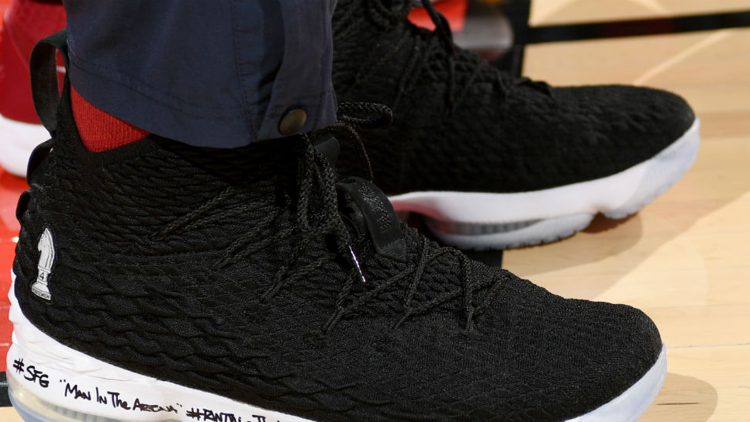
Operator: Depth of the black sneaker @ <295, 323> from the viewer?
Robot: Close to 25.5 in.
Operator: What distance is there between the red sock @ <101, 126> and the black sneaker @ <295, 323>?
Robot: I'd say 5.2 in.
